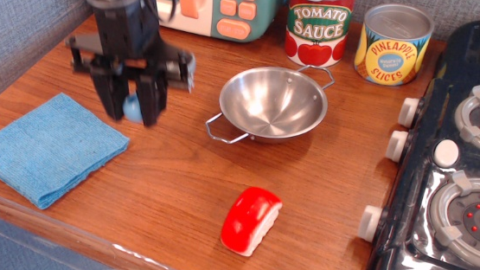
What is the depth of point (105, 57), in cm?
40.2
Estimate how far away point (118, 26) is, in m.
0.367
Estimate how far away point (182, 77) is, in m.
0.389
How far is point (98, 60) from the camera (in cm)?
40.4
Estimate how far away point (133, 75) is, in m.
0.403
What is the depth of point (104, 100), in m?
0.420
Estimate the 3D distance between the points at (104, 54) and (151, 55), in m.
0.047
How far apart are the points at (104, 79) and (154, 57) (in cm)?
4.9
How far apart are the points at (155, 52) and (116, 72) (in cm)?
4.2
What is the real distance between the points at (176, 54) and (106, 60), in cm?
6.0
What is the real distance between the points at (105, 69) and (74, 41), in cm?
3.2
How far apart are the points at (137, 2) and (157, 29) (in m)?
0.051
